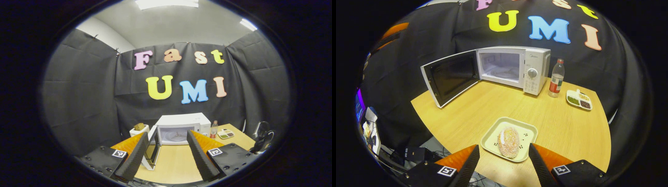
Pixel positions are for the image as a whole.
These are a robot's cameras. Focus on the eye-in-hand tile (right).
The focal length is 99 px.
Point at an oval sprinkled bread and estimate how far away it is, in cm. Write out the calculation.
Location: (508, 141)
Edges: (497, 142), (519, 142)
Size in the image = 519 − 497 = 22 px
True size ≈ 5.4 cm
Distance = focal length × true size / size in the image = 99 × 5.4 / 22 = 24.3 cm
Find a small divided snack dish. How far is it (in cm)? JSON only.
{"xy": [579, 99], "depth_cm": 40.7}
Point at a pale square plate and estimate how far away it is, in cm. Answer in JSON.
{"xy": [491, 136], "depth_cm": 29.4}
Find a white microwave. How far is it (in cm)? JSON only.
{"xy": [532, 69], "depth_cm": 38.3}
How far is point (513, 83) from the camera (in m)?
0.532
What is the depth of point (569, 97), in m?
0.436
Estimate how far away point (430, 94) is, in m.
0.537
